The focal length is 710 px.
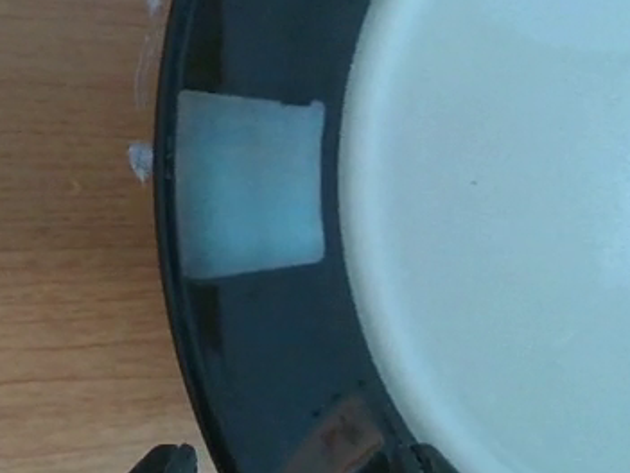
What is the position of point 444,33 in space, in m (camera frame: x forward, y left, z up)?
(0.131, -0.024, 0.038)

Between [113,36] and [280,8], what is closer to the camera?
[280,8]

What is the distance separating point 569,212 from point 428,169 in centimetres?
3.4

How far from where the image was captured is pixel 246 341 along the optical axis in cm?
10.6

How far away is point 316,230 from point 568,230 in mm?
58

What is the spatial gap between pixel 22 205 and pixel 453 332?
0.294ft

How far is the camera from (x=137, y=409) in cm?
14.8

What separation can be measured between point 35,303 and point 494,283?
0.303 ft

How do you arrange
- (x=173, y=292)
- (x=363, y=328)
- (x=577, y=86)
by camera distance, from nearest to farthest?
(x=173, y=292)
(x=363, y=328)
(x=577, y=86)

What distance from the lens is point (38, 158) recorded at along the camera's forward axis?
14.2 cm

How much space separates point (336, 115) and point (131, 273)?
0.192ft

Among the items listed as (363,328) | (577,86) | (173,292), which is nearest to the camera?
(173,292)

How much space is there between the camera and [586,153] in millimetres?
146

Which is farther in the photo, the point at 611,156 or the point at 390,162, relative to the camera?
the point at 611,156

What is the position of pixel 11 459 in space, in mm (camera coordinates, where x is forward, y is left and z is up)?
(140, 62, -46)

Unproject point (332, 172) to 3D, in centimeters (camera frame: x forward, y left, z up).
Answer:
(12.0, -0.3, 1.1)

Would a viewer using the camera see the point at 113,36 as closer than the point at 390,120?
No

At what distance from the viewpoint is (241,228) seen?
107 mm

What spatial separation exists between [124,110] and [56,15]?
2.4cm

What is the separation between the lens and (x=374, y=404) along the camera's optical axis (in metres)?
0.122

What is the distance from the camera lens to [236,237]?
0.106 meters

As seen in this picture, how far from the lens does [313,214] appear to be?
11.6cm

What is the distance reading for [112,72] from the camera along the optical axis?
0.147m
